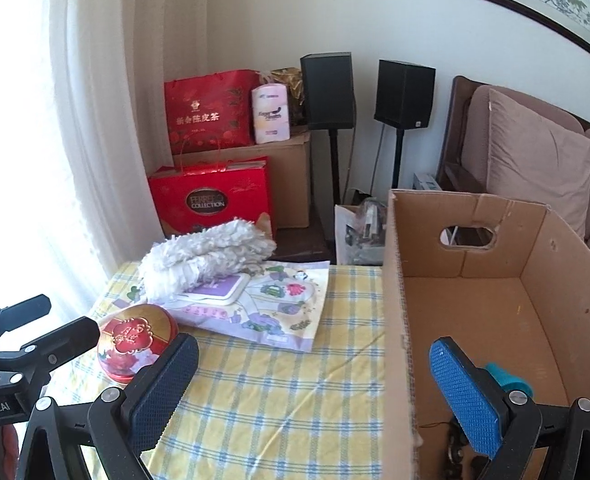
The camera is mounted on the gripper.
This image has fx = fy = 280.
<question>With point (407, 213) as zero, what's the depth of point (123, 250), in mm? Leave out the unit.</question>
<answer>195</answer>
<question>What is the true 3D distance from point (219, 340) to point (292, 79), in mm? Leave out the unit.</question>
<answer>760</answer>
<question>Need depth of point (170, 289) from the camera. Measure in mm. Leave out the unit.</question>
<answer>334</answer>
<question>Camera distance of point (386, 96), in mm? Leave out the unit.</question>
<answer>765</answer>
